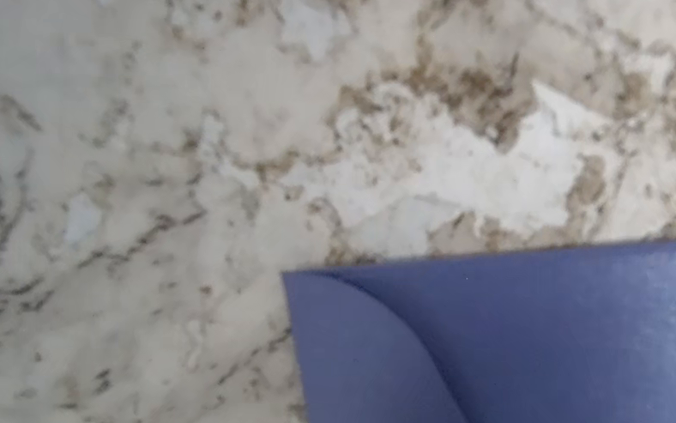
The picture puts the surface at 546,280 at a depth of 74 mm.
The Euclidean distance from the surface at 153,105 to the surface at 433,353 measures 50 mm.
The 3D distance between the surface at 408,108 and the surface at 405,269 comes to 20 mm.
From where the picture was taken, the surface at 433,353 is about 81 mm away.
